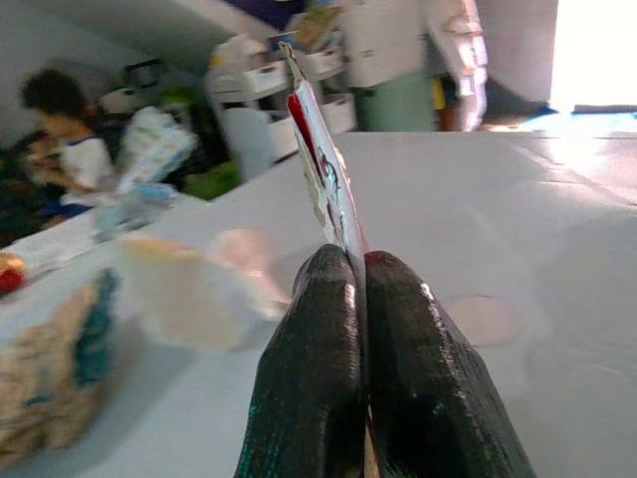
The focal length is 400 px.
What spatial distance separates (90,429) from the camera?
0.786 feet

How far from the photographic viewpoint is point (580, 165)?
422 millimetres

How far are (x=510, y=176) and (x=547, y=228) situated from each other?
0.379 feet

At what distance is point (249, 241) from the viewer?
1.369 ft

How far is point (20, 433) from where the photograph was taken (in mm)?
212

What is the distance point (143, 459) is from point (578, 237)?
0.331 m

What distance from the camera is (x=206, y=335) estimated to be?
0.266m

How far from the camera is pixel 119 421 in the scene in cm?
24.1

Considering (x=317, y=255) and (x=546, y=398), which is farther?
(x=546, y=398)

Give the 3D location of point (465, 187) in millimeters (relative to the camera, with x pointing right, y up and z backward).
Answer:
(158, 51, -430)

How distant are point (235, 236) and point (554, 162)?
1.169 feet

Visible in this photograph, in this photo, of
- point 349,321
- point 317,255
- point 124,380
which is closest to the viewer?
point 349,321

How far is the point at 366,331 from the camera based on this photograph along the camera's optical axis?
7.4cm

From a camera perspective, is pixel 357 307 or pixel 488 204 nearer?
pixel 357 307

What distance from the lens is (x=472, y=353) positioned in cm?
6.6

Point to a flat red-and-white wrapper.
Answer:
(320, 179)

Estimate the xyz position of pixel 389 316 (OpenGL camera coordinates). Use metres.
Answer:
(0.013, -0.014, -0.070)

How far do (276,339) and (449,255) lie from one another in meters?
0.282
